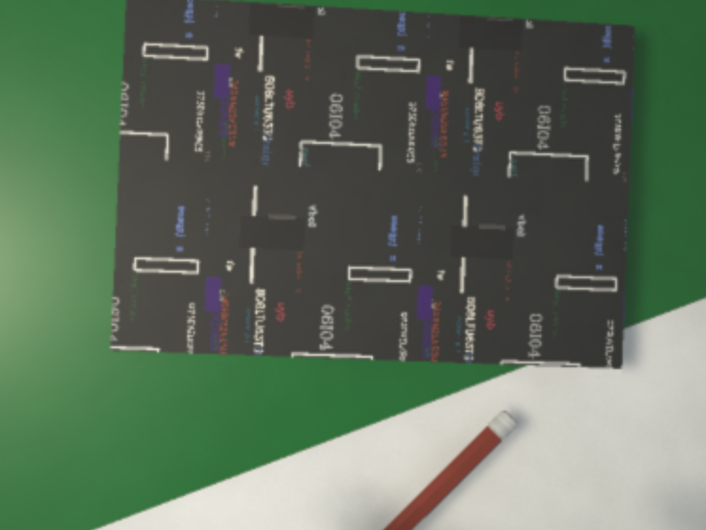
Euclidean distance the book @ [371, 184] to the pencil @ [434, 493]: 0.11 metres
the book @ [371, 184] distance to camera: 0.20 metres
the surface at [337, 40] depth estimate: 0.20 metres
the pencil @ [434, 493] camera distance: 0.21 metres
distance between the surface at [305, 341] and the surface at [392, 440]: 0.05 metres
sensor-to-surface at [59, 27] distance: 0.20 metres
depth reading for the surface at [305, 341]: 0.20 metres
